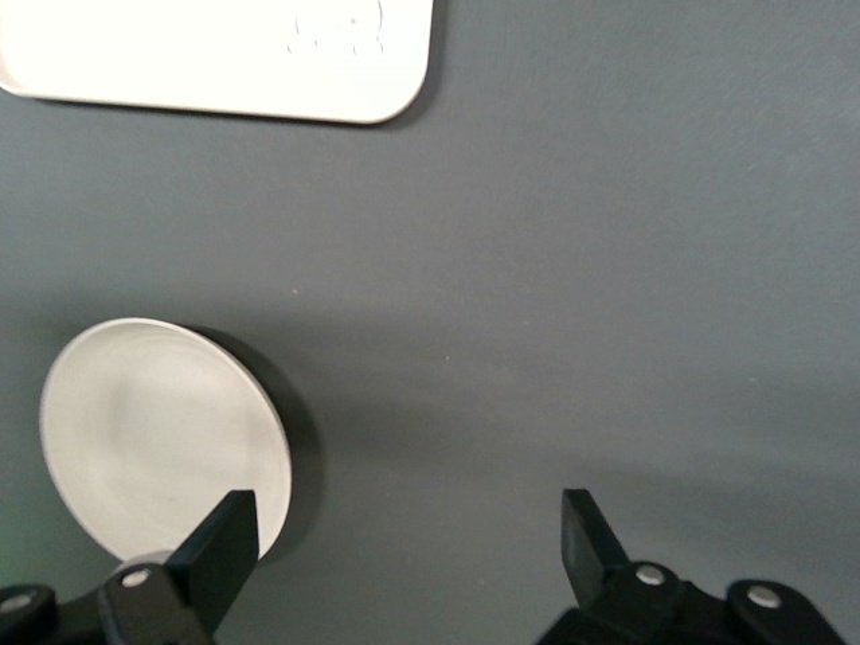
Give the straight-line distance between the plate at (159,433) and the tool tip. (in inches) 11.5
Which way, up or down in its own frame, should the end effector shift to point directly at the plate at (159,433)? down
